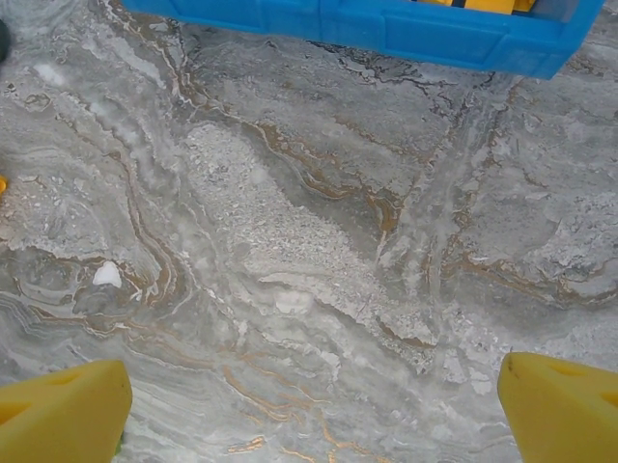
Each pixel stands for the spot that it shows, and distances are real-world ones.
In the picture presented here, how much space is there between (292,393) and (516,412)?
17.1 centimetres

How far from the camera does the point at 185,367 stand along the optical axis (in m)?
0.25

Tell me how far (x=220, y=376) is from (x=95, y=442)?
170 millimetres

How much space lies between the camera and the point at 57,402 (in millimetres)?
69

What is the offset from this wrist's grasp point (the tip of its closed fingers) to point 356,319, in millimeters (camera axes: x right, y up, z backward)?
(29, -21, -150)

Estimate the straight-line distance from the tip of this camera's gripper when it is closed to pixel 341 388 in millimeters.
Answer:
156

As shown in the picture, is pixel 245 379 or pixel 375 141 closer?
pixel 245 379

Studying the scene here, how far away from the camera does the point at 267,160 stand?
0.27 metres

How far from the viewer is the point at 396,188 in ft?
0.85

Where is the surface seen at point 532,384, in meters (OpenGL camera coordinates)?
(0.048, -0.033, -0.081)

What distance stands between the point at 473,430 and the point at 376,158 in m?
0.18

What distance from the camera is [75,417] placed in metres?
0.07

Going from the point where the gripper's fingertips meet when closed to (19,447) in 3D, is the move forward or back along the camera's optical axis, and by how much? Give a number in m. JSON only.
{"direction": "back", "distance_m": 0.033}

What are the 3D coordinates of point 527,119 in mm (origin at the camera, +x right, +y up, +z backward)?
(152, 79, -262)

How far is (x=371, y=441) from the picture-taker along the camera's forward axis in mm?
227

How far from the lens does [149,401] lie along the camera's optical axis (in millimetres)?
243

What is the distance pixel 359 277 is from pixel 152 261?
0.14 m

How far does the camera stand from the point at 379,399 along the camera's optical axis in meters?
0.23

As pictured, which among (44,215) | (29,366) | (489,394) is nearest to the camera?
(489,394)

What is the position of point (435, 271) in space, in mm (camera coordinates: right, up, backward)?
(81, -26, -245)

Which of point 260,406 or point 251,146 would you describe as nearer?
point 260,406

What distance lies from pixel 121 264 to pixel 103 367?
20.1 centimetres

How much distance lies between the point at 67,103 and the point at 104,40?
0.06 metres

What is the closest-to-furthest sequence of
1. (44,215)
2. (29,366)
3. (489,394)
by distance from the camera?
(489,394), (29,366), (44,215)

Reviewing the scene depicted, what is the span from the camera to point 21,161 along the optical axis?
0.953ft

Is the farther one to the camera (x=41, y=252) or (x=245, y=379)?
(x=41, y=252)

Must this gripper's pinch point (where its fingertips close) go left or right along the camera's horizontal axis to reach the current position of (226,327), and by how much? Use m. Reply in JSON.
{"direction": "left", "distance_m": 0.057}
